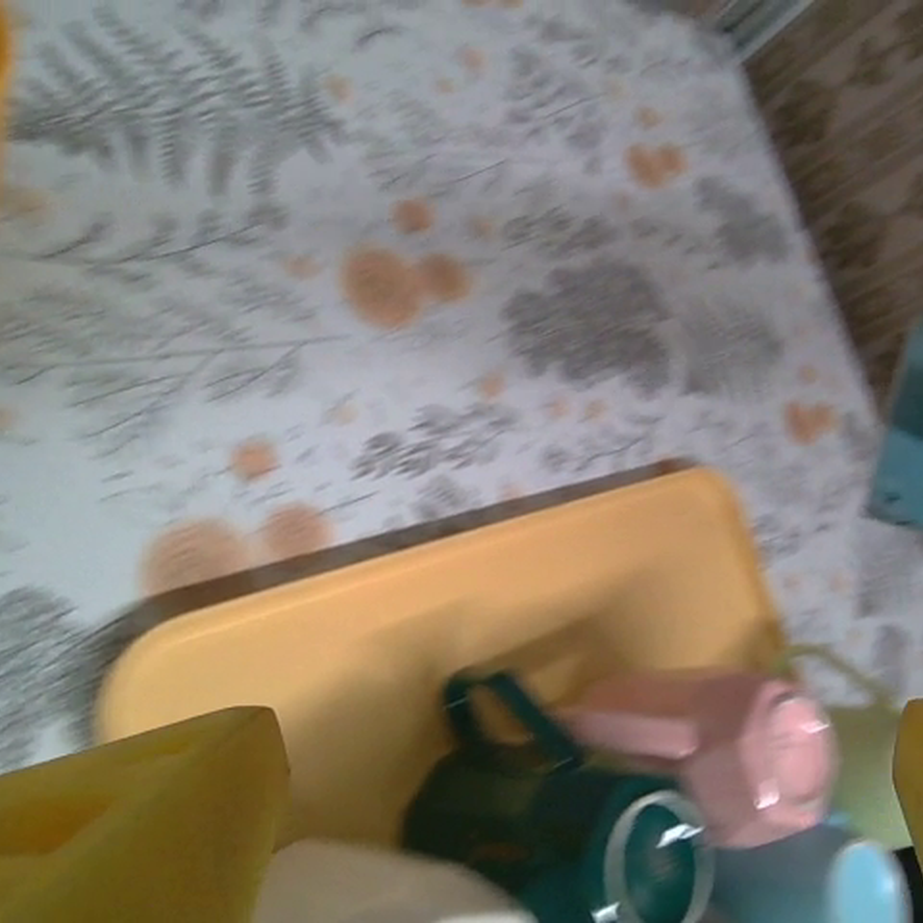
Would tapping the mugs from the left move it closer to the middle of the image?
No
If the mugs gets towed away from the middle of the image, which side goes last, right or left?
Left
